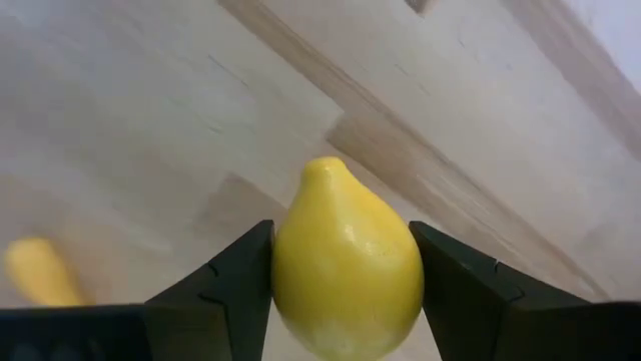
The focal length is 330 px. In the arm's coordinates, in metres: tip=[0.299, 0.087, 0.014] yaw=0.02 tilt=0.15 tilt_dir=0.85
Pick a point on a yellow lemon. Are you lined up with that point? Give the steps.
Yellow lemon: at (345, 276)
Going straight down, the gripper lands at: (349, 235)
Offset right in the picture ≈ -0.007 m
Offset up in the picture ≈ 0.003 m
Picture right, in the arm's axes = (cos(yaw), sin(yaw)) = (cos(0.02), sin(0.02)) = (1.000, 0.020)
Picture up, in the arm's axes = (-sin(yaw), cos(yaw)) = (-0.020, 1.000)
Move = offset right × picture right + offset up × picture up = -0.007 × (1.000, 0.020) + 0.003 × (-0.020, 1.000) = (-0.007, 0.003) m
Target = tip + move = (0.299, 0.087) + (-0.007, 0.003) = (0.292, 0.090) m
Length of the move = √((-0.007)² + 0.003²) = 0.008 m
Lined up (within 0.02 m)? 0.008 < 0.02, so yes
